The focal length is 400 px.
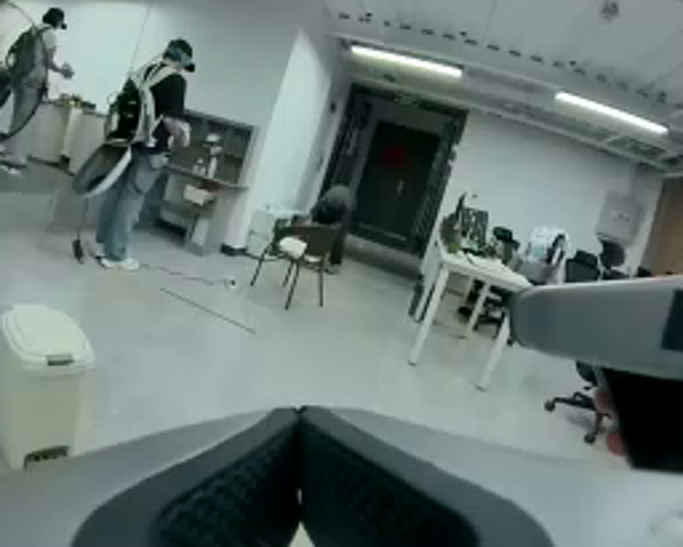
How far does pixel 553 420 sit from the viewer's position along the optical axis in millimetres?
2500

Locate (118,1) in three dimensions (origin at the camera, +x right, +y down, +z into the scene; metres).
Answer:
(-2.653, -3.243, 3.712)

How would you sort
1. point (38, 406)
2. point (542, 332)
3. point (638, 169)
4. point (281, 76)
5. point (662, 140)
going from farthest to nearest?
point (638, 169) > point (662, 140) > point (281, 76) > point (38, 406) > point (542, 332)

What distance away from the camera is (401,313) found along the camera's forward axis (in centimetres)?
387.6

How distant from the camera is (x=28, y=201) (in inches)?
94.15

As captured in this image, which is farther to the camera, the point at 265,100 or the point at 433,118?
the point at 433,118

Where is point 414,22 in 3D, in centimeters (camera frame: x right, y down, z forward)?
(82.3, -259.7, 370.6)

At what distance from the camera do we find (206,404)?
1562 millimetres

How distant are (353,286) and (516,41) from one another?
3.02 metres

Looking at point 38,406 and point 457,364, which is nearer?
point 38,406

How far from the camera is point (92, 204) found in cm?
302.5

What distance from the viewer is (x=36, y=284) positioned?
6.077 feet

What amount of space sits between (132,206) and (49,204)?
787mm

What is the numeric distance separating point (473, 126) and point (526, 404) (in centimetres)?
382.5

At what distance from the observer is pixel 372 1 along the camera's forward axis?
344.7 centimetres

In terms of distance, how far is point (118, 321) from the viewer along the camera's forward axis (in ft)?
6.20

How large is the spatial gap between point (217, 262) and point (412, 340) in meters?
1.79

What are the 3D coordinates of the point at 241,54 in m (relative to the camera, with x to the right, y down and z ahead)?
(-0.976, -2.175, 3.543)

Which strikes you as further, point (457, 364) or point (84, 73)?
point (84, 73)

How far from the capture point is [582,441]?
7.505 ft

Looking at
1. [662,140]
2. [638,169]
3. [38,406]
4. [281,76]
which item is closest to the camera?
[38,406]

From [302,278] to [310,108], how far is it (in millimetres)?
2050

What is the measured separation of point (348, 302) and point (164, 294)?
5.569 feet
